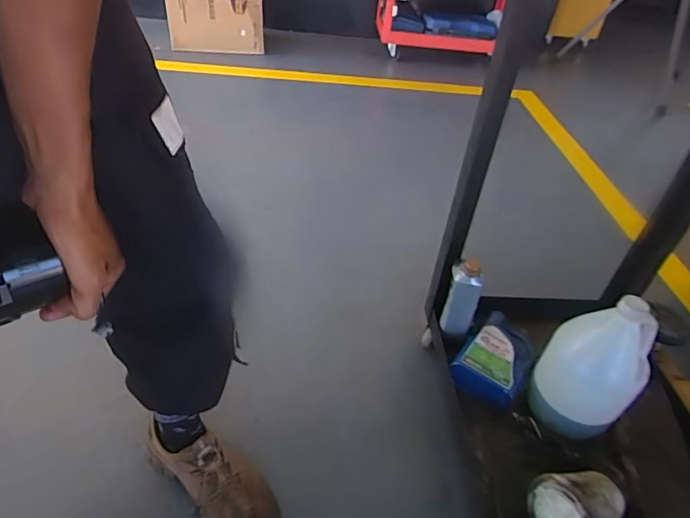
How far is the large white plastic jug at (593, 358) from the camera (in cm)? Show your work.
Opposite edges: (641, 297), (553, 429)
Actual size ~ 29.1 cm
Size in the image = sqrt((641 - 553)**2 + (429 - 297)**2) = 159 px
Focal length ~ 480 px
Distance from the camera = focal length * actual size / size in the image = 480 * 29.1 / 159 = 87.8 cm
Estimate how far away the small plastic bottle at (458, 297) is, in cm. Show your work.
Opposite edges: (472, 258), (453, 336)
Actual size ~ 16.4 cm
Size in the image = sqrt((472 - 453)**2 + (336 - 258)**2) = 80 px
Distance from the camera = focal length * actual size / size in the image = 480 * 16.4 / 80 = 98.4 cm
